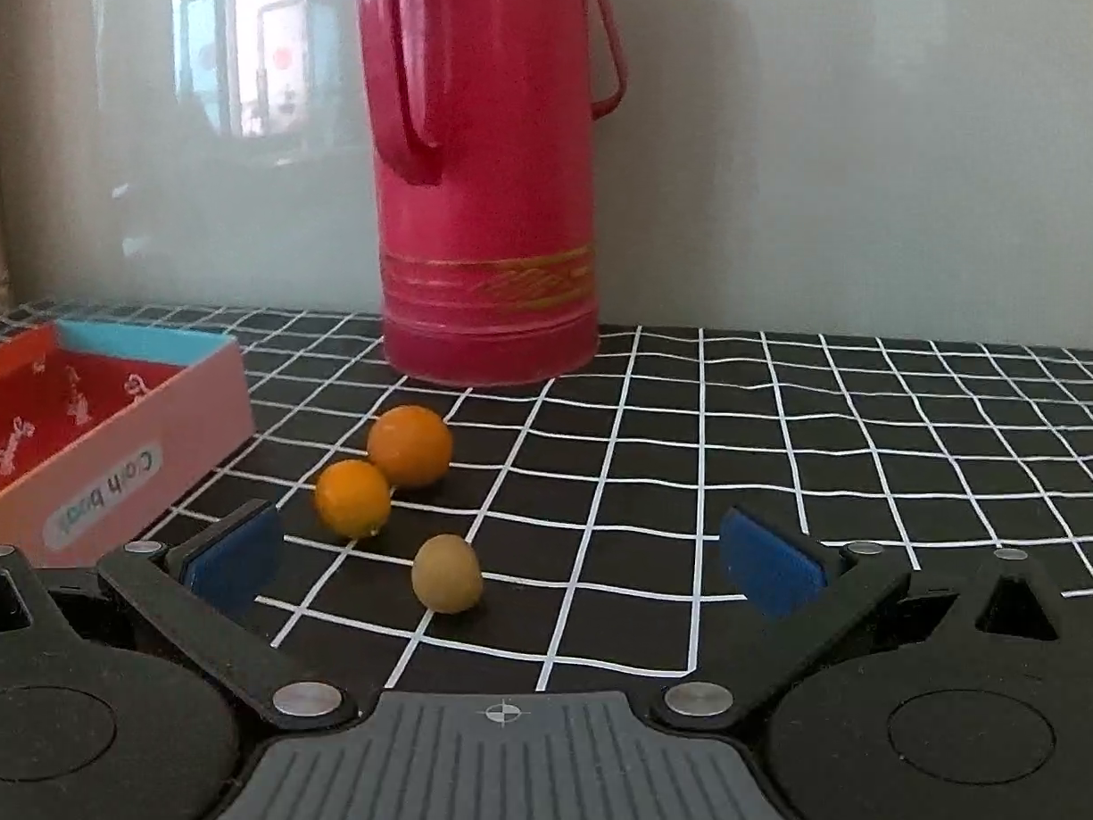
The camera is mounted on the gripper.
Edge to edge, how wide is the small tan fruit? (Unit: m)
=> 0.024 meters or so.
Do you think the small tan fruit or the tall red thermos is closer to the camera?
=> The small tan fruit is the nearer one.
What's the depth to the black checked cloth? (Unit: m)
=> 0.315 meters from the camera.
